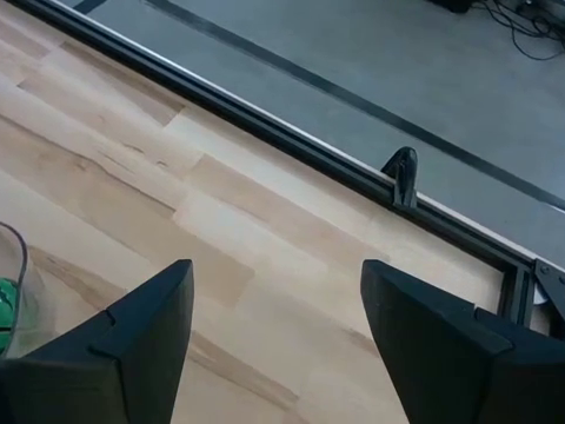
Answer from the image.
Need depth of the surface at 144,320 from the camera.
68 mm

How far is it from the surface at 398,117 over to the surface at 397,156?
1460 mm

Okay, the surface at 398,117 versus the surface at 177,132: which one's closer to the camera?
the surface at 177,132

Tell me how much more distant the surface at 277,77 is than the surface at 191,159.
1348 mm

